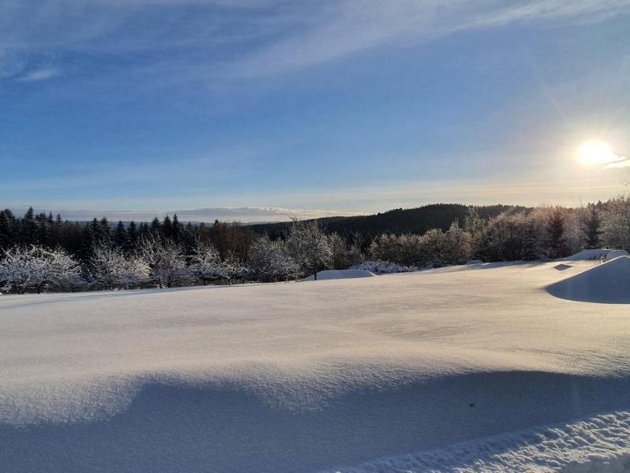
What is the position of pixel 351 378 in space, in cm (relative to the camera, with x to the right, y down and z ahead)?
(29, 116, 359)

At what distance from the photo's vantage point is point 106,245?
131 ft

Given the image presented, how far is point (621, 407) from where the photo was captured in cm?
361

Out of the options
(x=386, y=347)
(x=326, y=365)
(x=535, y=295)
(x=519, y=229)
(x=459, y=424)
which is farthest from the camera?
(x=519, y=229)

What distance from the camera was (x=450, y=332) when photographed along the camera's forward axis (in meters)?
6.15

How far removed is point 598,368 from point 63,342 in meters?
5.92

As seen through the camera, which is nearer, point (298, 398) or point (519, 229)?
point (298, 398)

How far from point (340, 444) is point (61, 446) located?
5.65 ft

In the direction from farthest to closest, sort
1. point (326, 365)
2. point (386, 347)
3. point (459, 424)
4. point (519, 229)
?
point (519, 229) → point (386, 347) → point (326, 365) → point (459, 424)

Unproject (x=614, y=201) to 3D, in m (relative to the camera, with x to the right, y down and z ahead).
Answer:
(35.97, -4.22, 55.70)

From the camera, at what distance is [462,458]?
9.24ft

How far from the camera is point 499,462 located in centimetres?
282

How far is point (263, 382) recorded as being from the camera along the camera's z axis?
11.3ft

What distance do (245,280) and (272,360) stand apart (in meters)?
38.6

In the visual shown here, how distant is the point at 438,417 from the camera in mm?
3222

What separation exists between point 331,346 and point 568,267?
20.7 m

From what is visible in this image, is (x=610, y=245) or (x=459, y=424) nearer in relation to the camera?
(x=459, y=424)

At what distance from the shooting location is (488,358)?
4278 mm

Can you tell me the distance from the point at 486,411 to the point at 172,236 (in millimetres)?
58589

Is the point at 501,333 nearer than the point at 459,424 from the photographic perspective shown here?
No

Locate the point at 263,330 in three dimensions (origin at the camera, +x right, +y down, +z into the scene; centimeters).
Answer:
(-77, 137, 634)

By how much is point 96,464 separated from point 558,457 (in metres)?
2.86

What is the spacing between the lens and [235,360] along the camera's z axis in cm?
405
